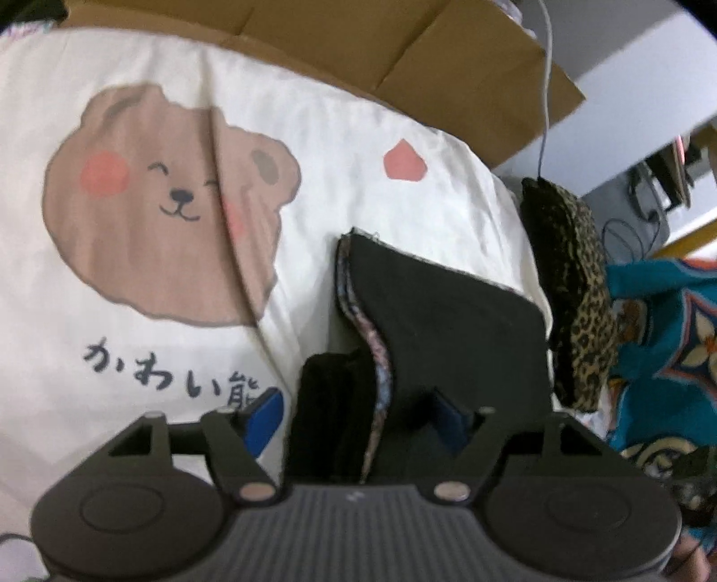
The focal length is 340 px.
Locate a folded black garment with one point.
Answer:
(453, 340)

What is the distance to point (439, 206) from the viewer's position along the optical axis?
33.8 centimetres

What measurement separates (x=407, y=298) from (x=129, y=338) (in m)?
0.164

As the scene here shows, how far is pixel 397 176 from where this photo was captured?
0.317 meters

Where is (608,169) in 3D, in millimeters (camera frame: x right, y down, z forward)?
(473, -272, 436)

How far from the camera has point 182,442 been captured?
8.0 cm

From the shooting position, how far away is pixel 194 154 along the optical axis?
197mm

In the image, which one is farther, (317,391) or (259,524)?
(317,391)

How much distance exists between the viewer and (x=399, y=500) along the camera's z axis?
58 millimetres

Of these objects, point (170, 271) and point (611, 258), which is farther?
point (611, 258)

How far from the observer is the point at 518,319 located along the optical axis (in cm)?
26.5

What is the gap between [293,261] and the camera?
213 millimetres

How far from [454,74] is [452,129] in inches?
3.71

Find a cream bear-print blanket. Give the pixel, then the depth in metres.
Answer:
[134, 313], 0.149 metres

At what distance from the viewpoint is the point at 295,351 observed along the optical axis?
19.0 centimetres

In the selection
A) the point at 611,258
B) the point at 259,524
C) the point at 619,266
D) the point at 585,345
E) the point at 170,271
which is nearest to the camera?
the point at 259,524

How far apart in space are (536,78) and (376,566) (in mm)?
514

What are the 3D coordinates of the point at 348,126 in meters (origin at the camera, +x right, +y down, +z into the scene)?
(-0.008, -0.198, 0.306)

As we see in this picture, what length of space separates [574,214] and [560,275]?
12.3 centimetres
